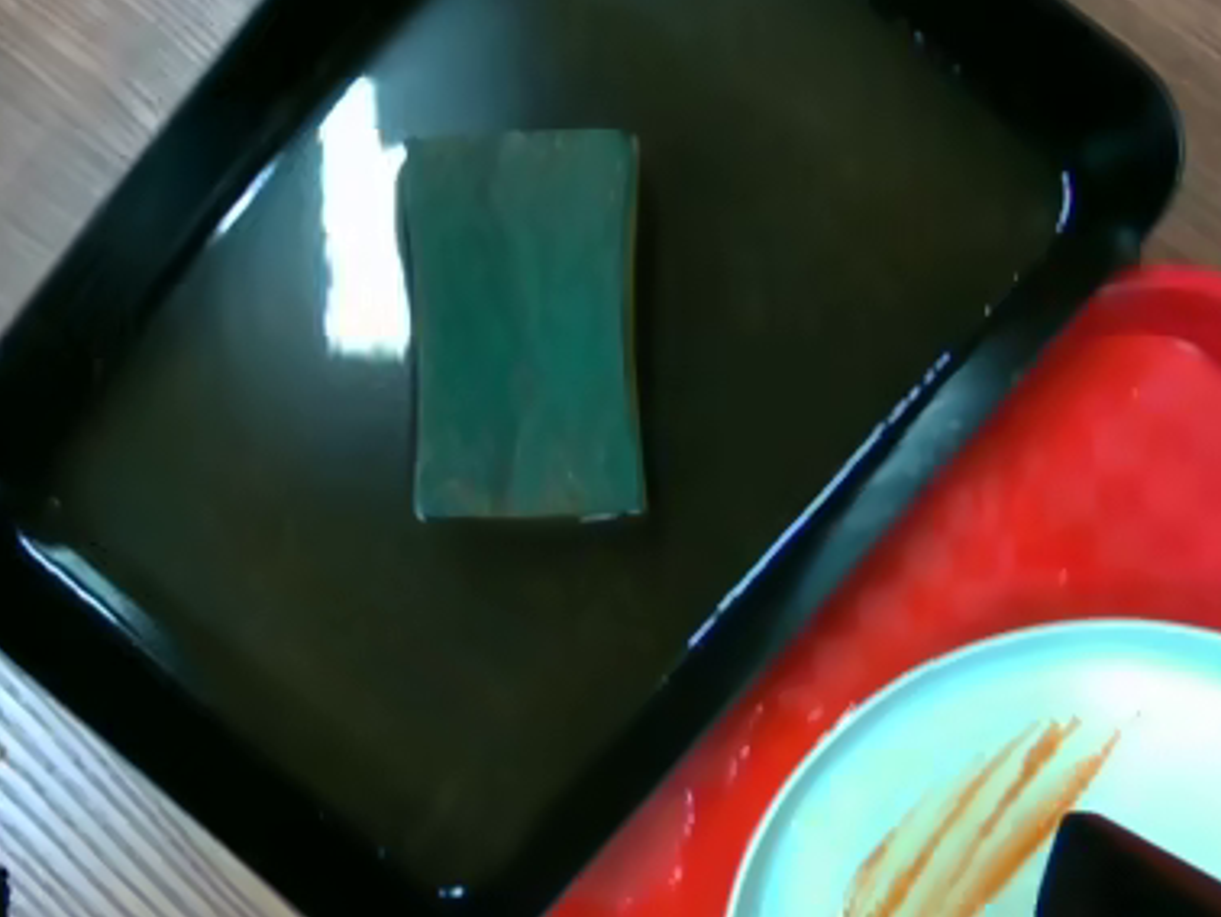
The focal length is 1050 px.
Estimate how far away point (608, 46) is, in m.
0.272
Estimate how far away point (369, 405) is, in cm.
28.1
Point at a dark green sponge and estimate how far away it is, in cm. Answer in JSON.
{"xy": [515, 198], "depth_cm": 25.1}
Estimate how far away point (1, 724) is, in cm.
29.4
